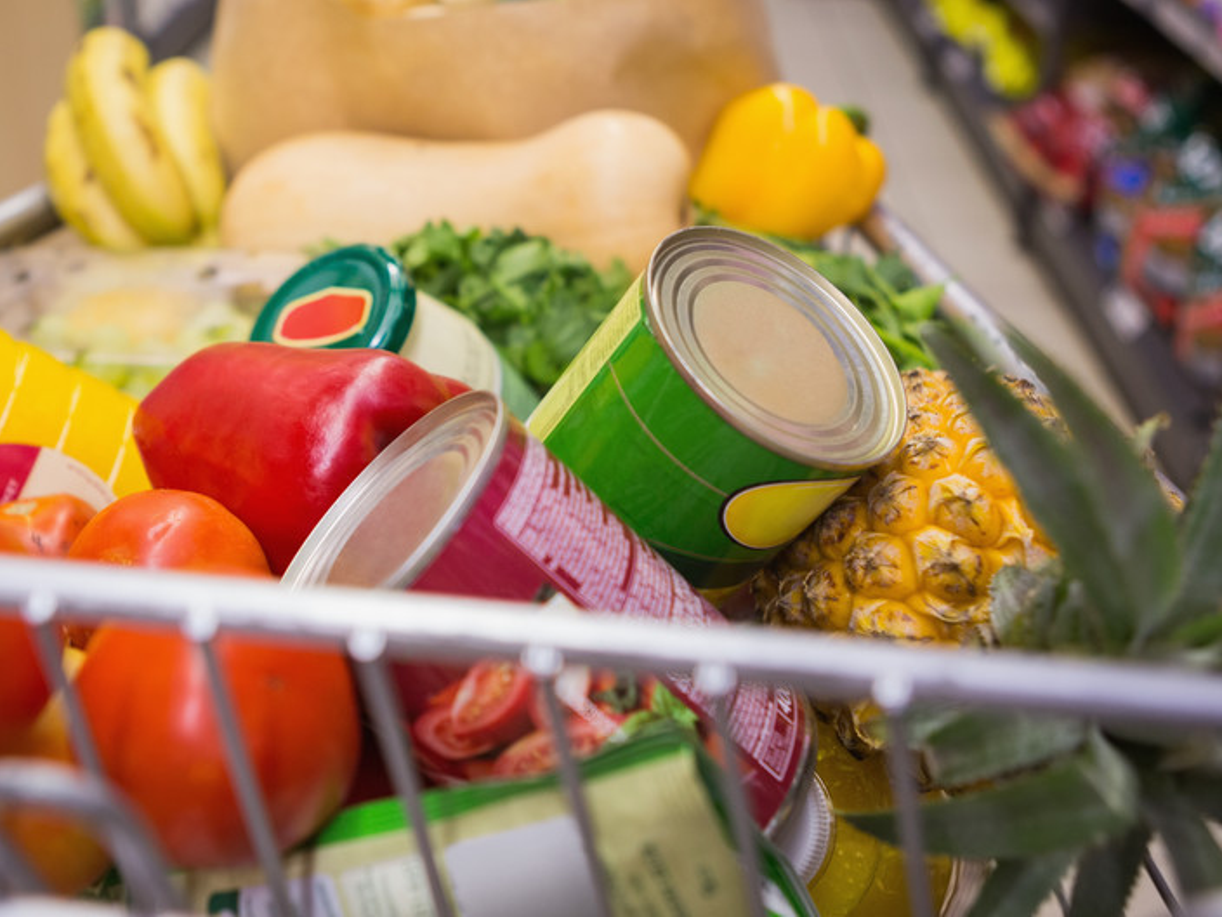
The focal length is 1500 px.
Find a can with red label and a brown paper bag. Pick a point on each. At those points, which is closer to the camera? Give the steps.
Can with red label: at (526, 554), depth ≈ 35.8 cm
Brown paper bag: at (483, 46), depth ≈ 73.3 cm
Compare the depths: 35.8 < 73.3
Closer: can with red label
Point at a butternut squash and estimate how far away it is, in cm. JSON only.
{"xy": [466, 186], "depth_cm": 72.0}
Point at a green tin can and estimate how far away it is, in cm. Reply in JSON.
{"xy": [722, 403], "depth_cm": 40.3}
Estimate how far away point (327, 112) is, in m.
0.772
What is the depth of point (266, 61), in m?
0.765
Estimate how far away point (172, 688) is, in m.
0.341
